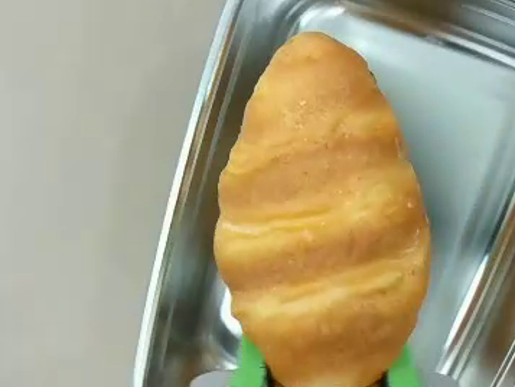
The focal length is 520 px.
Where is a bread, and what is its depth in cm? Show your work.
Position in the image: (323, 236)
Edges: (216, 245), (428, 262)
Size in pixels = √((428 - 216)² + (262 - 245)²) = 213 px
Actual size ≈ 4.9 cm
Depth = focal length × actual size / size in pixels = 520 × 4.9 / 213 = 12.0 cm
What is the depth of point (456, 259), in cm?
20.4
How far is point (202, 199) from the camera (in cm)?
16.8
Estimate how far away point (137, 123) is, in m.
0.208
